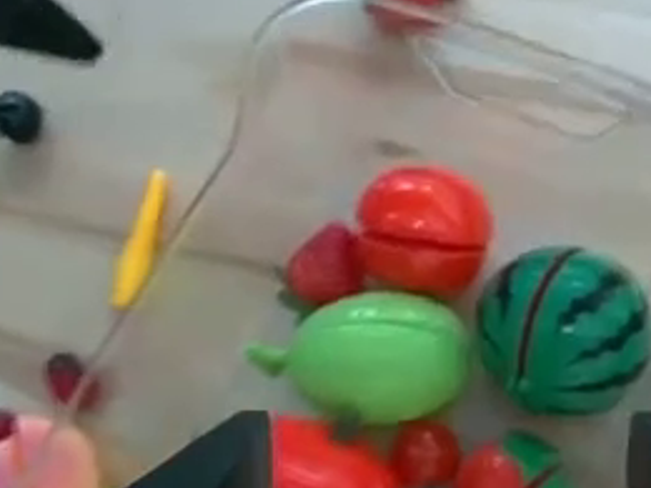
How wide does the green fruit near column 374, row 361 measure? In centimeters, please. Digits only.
4.5
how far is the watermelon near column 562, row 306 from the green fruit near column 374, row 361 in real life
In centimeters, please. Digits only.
6.7
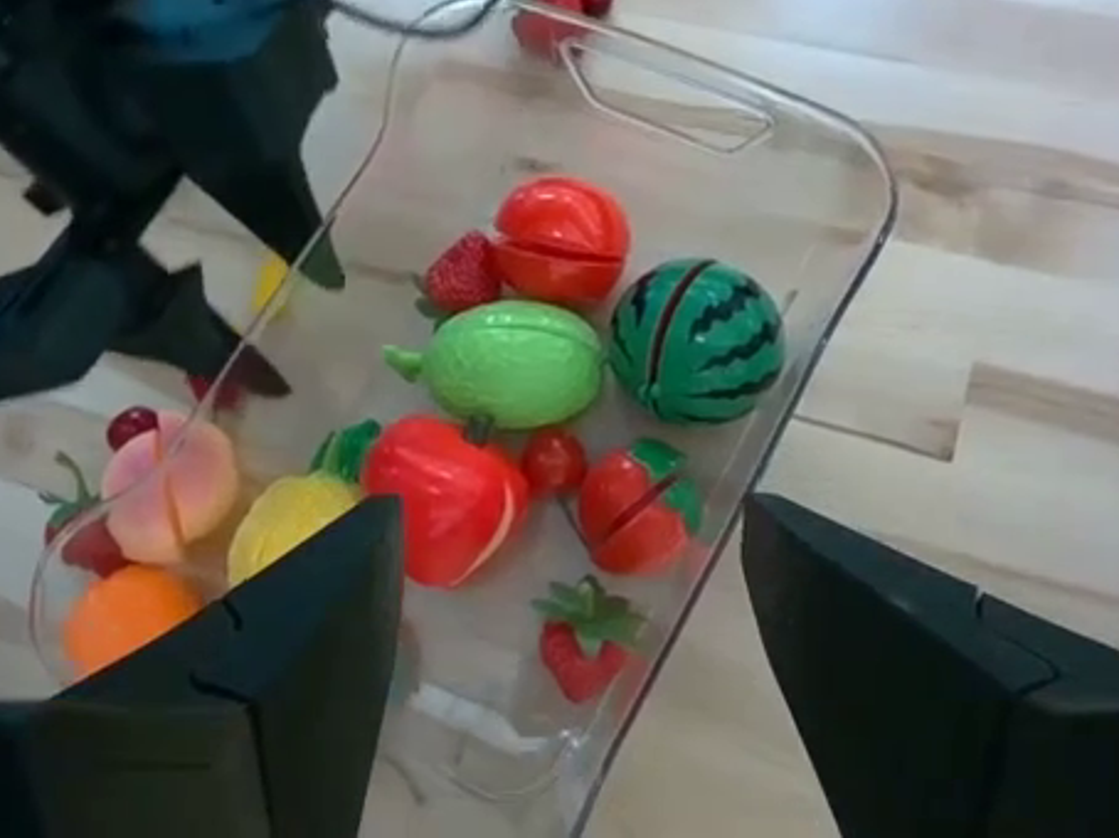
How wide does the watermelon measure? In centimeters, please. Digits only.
5.8
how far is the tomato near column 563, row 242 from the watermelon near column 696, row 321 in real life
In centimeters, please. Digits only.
6.2
